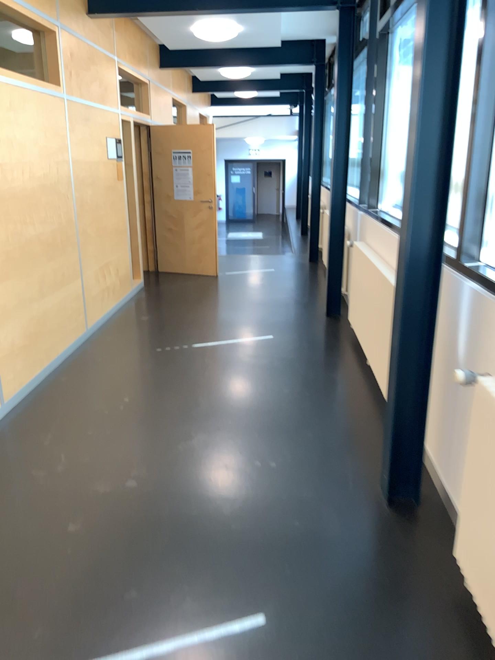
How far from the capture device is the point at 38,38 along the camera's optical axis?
13.7ft

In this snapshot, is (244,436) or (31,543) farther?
(244,436)

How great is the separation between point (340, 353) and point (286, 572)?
266 cm

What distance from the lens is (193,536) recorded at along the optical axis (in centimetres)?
241

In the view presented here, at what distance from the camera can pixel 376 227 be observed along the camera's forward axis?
4.38 meters

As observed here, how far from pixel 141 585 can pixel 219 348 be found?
2.72 metres

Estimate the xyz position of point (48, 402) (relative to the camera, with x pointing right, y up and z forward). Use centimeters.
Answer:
(-134, -54, 374)

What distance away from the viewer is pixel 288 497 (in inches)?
106

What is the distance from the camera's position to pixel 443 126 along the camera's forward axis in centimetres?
219

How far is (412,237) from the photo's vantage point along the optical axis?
7.54ft

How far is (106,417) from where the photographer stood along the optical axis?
352cm

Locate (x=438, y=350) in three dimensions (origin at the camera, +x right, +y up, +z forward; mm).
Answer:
(906, -132, 2600)

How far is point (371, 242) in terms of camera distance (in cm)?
441

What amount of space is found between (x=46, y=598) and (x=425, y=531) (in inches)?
62.4

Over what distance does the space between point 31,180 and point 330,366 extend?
2.61m

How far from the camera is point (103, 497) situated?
106 inches

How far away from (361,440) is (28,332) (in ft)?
7.76

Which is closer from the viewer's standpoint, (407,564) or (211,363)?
(407,564)

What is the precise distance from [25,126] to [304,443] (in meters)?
2.81

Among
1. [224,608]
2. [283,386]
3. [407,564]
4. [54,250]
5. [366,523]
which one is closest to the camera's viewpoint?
[224,608]

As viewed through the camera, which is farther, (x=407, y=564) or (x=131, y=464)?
(x=131, y=464)

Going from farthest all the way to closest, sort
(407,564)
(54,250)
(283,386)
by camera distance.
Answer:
1. (54,250)
2. (283,386)
3. (407,564)

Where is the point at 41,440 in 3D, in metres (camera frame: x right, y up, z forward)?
(-1.20, -0.69, 3.23)
